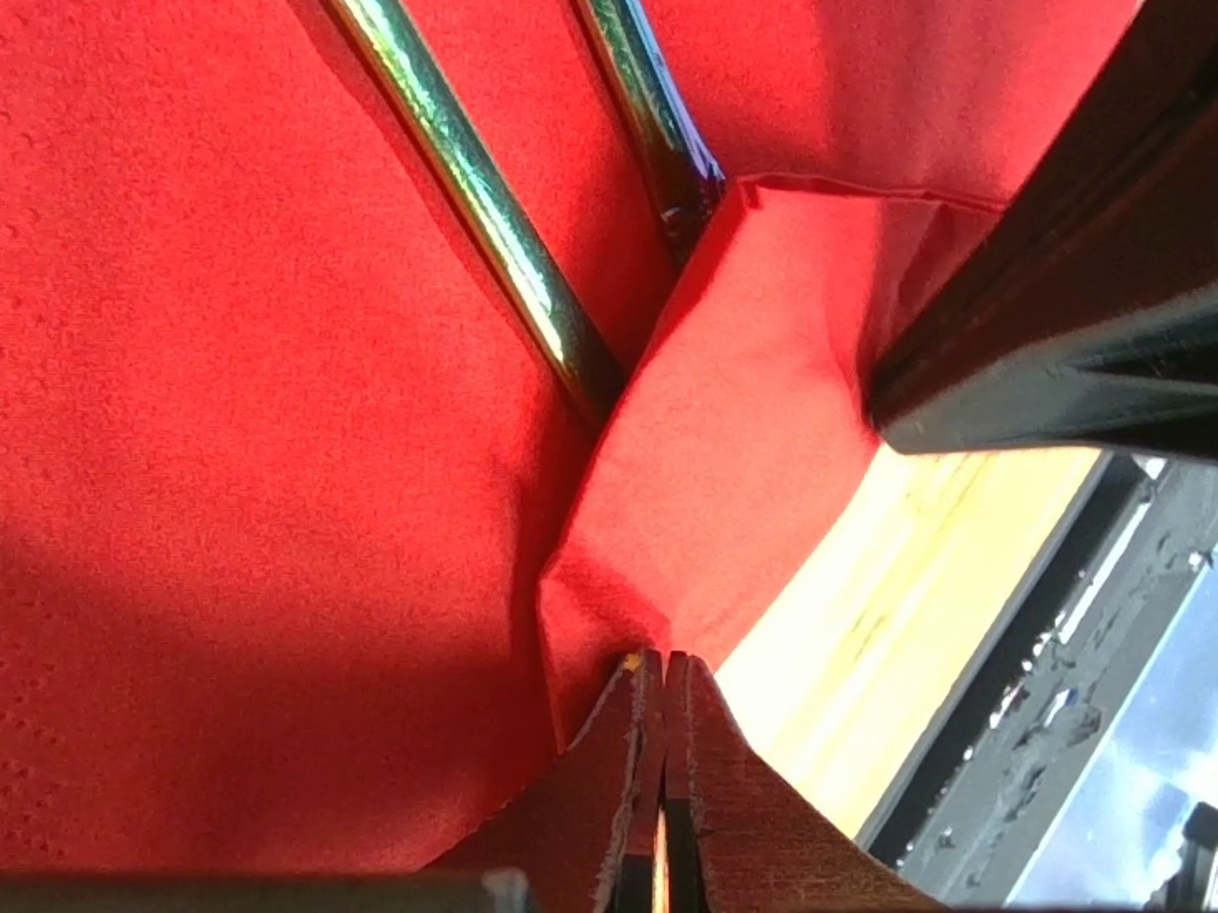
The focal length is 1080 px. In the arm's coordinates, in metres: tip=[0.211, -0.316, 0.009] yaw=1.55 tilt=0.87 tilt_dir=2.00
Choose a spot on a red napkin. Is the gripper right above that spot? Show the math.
Red napkin: at (88, 444)
Where the gripper would land: (646, 671)
Gap right in the image: about -0.063 m
Gap up in the image: about 0.057 m
Image right, in the arm's axes = (cos(yaw), sin(yaw)) = (cos(1.55), sin(1.55)) = (0.021, 1.000)
Image up, in the arm's axes = (-sin(yaw), cos(yaw)) = (-1.000, 0.021)
Move = gap right * image right + gap up * image up = -0.063 * (0.021, 1.000) + 0.057 * (-1.000, 0.021) = (-0.058, -0.062) m
New position = tip + move = (0.211, -0.316) + (-0.058, -0.062) = (0.153, -0.378) m
Distance to move = sqrt((-0.058)^2 + (-0.062)^2) = 0.085 m
Lined up (within 0.02 m)? 0.085 >= 0.02, so no
